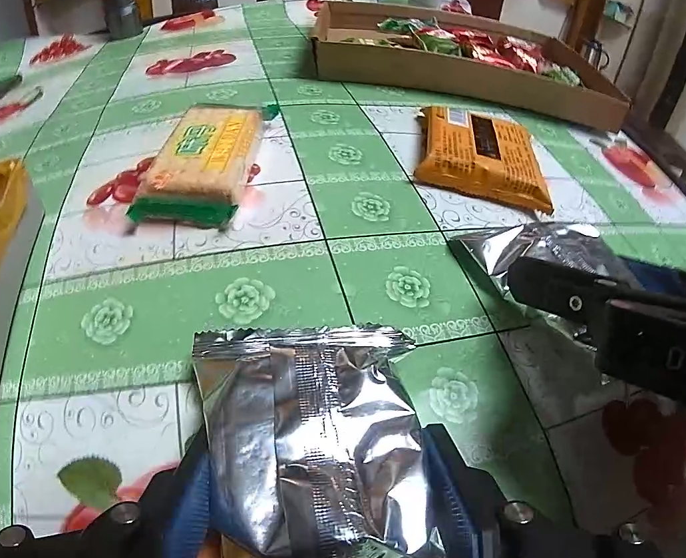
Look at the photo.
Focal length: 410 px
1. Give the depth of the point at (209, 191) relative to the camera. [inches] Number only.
6.9
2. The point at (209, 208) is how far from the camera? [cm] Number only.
17.8
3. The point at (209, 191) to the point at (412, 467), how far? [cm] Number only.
14.1
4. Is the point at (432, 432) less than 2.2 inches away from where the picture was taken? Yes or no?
No.
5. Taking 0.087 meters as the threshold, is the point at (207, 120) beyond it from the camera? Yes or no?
Yes.
